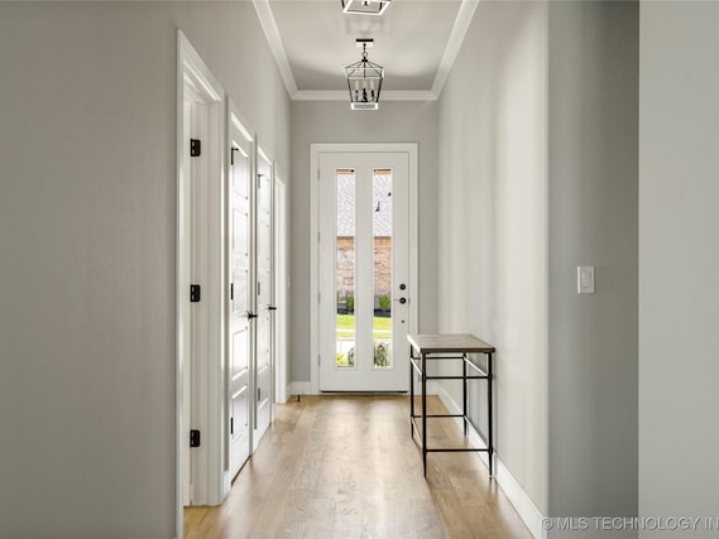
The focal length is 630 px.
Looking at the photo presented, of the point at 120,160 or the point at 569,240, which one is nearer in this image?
the point at 120,160

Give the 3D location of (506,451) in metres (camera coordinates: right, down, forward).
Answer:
(0.78, 0.97, 3.35)

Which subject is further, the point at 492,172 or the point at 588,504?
the point at 492,172

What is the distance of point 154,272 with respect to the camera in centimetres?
216

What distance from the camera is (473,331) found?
4283 millimetres

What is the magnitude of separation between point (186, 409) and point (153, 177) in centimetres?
138

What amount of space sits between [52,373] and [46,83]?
0.66 metres

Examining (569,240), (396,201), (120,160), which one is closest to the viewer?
(120,160)

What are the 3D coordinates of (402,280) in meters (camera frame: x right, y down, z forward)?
(0.42, 0.11, 6.14)

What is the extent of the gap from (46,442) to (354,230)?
4.84 metres

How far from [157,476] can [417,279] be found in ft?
13.7

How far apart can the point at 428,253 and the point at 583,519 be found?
3.69m

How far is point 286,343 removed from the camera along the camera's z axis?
19.2 feet

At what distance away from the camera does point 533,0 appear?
9.23 ft

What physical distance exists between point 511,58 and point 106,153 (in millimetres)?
2238

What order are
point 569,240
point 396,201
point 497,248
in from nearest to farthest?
point 569,240 < point 497,248 < point 396,201

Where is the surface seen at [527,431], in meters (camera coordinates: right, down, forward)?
(0.78, 0.76, 2.93)

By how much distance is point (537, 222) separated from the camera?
2.74 meters

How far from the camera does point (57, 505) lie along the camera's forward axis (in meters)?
1.49

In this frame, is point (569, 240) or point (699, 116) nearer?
point (699, 116)

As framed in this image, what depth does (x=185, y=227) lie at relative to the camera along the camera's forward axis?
3086 millimetres

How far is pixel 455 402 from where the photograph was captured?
16.6 ft

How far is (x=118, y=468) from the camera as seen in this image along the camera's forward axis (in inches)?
72.9
